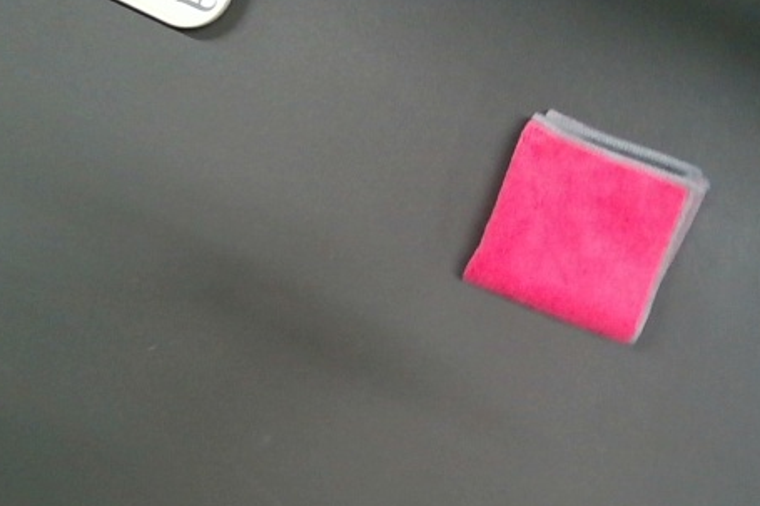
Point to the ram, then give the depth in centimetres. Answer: The camera can't see the ram from here.
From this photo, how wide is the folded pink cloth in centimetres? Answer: 11.9 centimeters or so.
